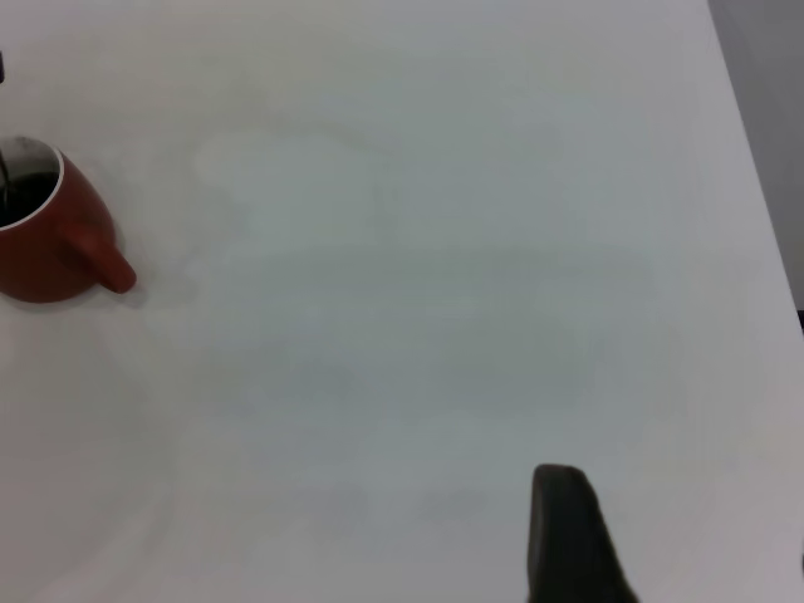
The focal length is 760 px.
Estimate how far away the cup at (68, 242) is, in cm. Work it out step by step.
Real size ~ 9.7 cm
Edges: (68, 158), (68, 298)
Apparent size = 298 - 158 = 140 px
Depth = focal length * real size / apparent size = 760 * 9.7 / 140 = 52.7 cm
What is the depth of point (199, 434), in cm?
49.3
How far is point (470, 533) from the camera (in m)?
0.463
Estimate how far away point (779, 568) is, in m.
0.453
